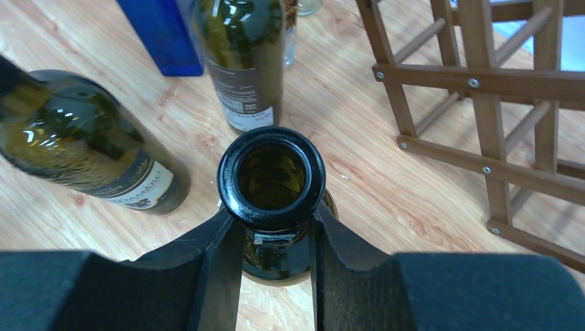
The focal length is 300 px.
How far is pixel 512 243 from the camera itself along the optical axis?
1.206ft

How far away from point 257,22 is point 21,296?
0.216 metres

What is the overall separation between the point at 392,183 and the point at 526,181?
0.141m

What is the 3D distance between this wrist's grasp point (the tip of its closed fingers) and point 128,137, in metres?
0.139

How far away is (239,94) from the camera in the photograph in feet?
0.911

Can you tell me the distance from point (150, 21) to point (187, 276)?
1.118 ft

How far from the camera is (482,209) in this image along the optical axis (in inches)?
14.92

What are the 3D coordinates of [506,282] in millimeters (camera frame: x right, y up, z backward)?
(23, -13, -32)

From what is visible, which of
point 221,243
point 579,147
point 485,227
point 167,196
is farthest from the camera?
point 579,147

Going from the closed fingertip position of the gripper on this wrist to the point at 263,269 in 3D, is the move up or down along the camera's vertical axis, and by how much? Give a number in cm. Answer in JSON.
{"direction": "down", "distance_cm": 4.0}

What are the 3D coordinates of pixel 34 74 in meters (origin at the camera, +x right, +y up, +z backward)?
(-0.148, 0.052, -0.171)

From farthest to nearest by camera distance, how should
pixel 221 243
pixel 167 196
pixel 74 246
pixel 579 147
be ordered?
pixel 579 147 → pixel 74 246 → pixel 167 196 → pixel 221 243

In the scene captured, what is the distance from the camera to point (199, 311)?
0.069 m

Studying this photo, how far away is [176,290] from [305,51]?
1.420 feet

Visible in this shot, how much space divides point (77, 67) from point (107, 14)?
0.322 ft

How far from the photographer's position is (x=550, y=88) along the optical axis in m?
0.203

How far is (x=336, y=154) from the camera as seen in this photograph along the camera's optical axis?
0.394 meters

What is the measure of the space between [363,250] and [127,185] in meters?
0.223

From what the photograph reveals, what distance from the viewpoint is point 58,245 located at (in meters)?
0.345

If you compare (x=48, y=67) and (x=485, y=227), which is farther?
(x=48, y=67)

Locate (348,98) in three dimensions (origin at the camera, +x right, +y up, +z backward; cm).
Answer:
(8.4, 9.2, -42.0)

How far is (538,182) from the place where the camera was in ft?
0.871

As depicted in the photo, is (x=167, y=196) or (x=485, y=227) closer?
(x=167, y=196)

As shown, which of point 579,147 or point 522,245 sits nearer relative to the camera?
point 522,245

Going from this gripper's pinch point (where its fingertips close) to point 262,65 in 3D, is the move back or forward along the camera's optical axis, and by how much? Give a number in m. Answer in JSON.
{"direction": "forward", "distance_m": 0.097}

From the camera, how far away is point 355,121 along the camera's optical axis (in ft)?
1.342

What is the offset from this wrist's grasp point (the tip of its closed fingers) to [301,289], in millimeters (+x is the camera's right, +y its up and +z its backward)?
(19, -126, -192)
